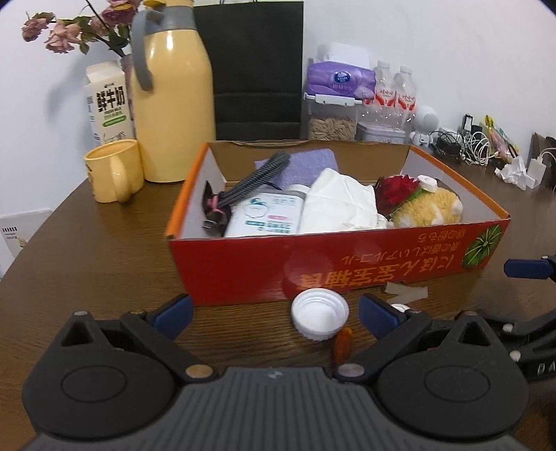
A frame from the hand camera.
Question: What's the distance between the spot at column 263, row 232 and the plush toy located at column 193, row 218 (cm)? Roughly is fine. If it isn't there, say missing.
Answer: missing

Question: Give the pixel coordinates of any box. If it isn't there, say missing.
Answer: column 333, row 264

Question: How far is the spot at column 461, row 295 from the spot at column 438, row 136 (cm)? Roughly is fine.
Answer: Approx. 60 cm

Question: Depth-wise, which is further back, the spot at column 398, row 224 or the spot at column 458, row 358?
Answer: The spot at column 398, row 224

